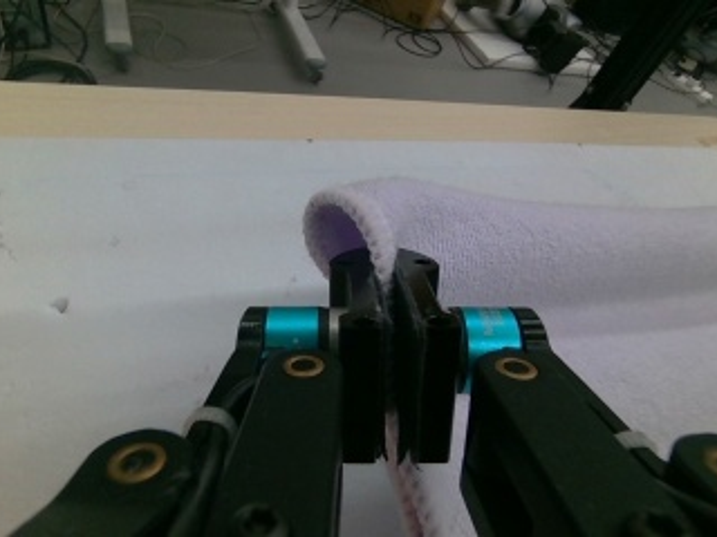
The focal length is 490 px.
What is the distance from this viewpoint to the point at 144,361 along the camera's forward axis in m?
0.157

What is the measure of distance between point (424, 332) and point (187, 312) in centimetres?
12.1

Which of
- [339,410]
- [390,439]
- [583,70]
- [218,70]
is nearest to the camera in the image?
[339,410]

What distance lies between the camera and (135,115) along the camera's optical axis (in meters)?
0.250

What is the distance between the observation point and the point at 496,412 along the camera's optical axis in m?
0.067

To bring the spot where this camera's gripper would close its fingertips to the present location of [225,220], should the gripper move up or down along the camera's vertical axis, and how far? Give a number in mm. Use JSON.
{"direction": "up", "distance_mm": 28}

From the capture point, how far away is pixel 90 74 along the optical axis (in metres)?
1.230

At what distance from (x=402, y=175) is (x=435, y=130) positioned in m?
0.077

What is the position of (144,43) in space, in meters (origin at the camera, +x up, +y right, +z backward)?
(0.672, -0.638, -1.409)

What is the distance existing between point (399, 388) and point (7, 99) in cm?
26.0

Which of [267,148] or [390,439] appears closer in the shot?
[390,439]

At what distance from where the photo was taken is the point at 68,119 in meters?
0.234

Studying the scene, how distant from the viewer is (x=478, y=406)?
0.073m

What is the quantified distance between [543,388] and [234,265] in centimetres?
14.6

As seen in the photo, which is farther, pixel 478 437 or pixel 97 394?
pixel 97 394

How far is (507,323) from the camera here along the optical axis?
85mm

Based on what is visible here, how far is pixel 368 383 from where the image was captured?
80mm

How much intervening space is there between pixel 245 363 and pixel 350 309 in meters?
0.020

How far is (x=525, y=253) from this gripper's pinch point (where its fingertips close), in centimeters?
9.5

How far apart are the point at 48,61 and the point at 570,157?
4.485 ft

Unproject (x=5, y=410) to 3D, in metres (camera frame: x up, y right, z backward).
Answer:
(-0.041, -0.103, -0.135)

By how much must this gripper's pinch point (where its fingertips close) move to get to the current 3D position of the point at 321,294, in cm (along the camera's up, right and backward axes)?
(-0.3, -1.8, -8.3)

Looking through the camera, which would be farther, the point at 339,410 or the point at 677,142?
the point at 677,142

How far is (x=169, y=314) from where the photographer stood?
0.171 m

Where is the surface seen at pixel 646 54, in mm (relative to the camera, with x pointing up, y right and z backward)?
(481, 646, -1122)

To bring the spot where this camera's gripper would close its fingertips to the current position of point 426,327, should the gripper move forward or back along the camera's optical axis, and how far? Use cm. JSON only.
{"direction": "back", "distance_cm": 3.7}

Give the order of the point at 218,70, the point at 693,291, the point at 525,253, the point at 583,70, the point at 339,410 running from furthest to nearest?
the point at 583,70
the point at 218,70
the point at 693,291
the point at 525,253
the point at 339,410
